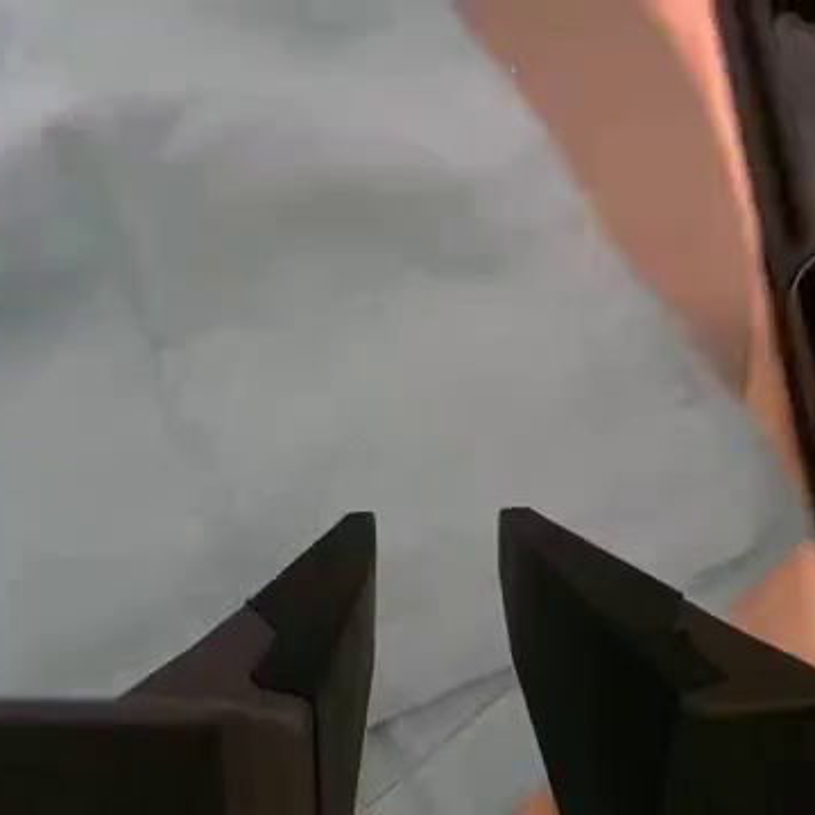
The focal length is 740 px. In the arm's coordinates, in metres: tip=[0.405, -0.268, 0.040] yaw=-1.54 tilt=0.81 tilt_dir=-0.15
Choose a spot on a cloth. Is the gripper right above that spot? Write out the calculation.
Cloth: pixel (136, 284)
Going straight down, the gripper lands at: (389, 595)
Error right in the picture ≈ -0.056 m
Error up in the picture ≈ 0.066 m
Picture right, in the arm's axes = (cos(yaw), sin(yaw)) = (cos(-1.54), sin(-1.54)) = (0.031, -1.000)
Picture up, in the arm's axes = (-sin(yaw), cos(yaw)) = (1.000, 0.031)
Move = error right * picture right + error up * picture up = -0.056 * (0.031, -1.000) + 0.066 * (1.000, 0.031) = (0.064, 0.058) m
Goal = tip + move = (0.405, -0.268) + (0.064, 0.058) = (0.469, -0.210) m
Distance to move = sqrt(0.064^2 + 0.058^2) = 0.086 m
Lined up (within 0.02 m)? 0.086 >= 0.02, so no
